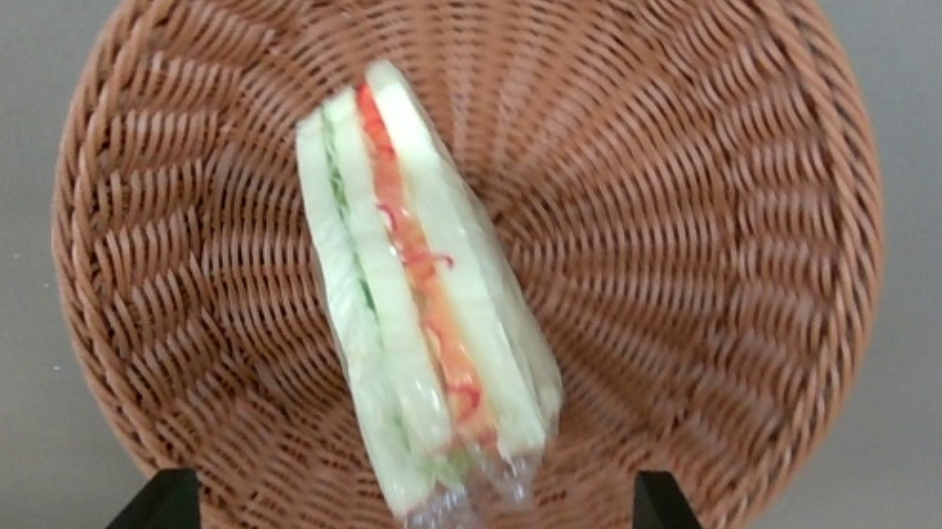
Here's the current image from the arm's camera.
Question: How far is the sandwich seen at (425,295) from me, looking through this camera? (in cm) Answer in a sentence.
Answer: Its depth is about 21.9 centimetres.

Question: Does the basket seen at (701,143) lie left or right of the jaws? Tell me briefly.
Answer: Right, as far as I can tell.

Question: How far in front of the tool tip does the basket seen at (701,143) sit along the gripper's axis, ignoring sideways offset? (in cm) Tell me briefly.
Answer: 14.0 centimetres ahead.

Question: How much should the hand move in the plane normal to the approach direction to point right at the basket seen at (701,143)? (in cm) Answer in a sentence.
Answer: You'd move 10.1 centimetres right and 7.0 centimetres up.

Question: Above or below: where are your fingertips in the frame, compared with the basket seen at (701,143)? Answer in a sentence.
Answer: In the frame, the fingertips are below the basket seen at (701,143).

